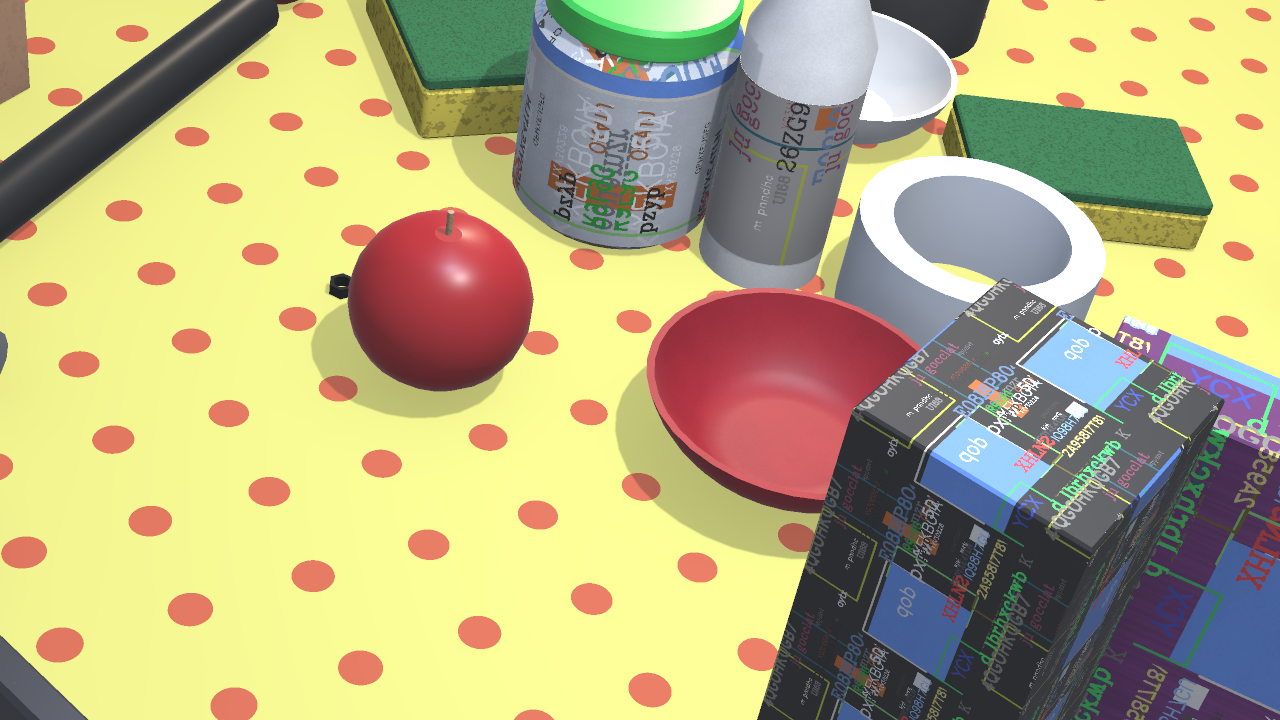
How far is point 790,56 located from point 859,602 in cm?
30.0

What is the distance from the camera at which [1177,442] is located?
1.595ft

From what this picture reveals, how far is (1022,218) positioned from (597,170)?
18.7cm

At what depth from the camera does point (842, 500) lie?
0.49m

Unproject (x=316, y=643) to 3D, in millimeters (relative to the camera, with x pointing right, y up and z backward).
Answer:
(-108, -95, -636)

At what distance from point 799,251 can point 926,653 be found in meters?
0.33

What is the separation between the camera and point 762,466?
0.73 meters

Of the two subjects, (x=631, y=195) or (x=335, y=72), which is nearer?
(x=631, y=195)

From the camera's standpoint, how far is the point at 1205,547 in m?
0.55

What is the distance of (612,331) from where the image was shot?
782 mm

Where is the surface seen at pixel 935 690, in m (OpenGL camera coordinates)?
(0.078, -0.088, -0.506)

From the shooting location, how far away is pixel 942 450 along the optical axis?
1.541 feet

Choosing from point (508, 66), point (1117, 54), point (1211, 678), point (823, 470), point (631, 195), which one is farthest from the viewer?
point (1117, 54)

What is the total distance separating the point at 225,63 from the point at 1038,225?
1.220 ft

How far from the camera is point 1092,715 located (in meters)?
0.61

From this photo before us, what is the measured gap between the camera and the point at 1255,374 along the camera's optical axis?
0.55 metres

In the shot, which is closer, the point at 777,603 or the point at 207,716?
the point at 207,716
